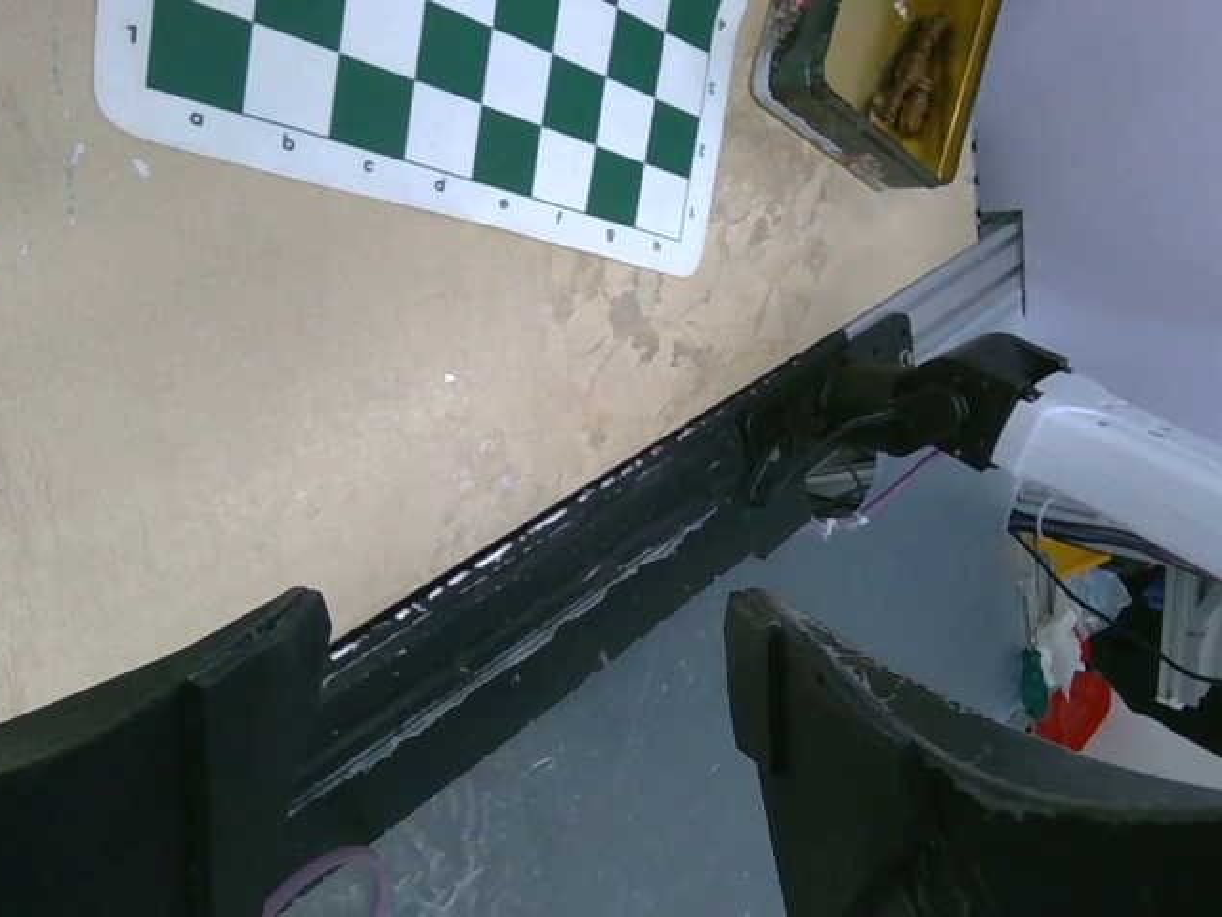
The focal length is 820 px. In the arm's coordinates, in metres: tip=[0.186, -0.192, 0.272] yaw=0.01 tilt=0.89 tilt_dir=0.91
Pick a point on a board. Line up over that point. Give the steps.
Board: at (518, 115)
Going straight down, the gripper lands at: (184, 438)
Gap right in the picture ≈ 0.168 m
Gap up in the picture ≈ 0.155 m
Picture right, in the arm's axes = (cos(yaw), sin(yaw)) = (cos(0.01), sin(0.01)) = (1.000, 0.010)
Picture up, in the arm's axes = (-sin(yaw), cos(yaw)) = (-0.010, 1.000)
Move = gap right · picture right + gap up · picture up = 0.168 · (1.000, 0.010) + 0.155 · (-0.010, 1.000) = (0.166, 0.157) m
Goal = tip + move = (0.186, -0.192) + (0.166, 0.157) = (0.352, -0.035) m
Distance to move = √(0.166² + 0.157²) = 0.228 m
Lined up already (within 0.02 m)? 0.228 ≥ 0.02, so no
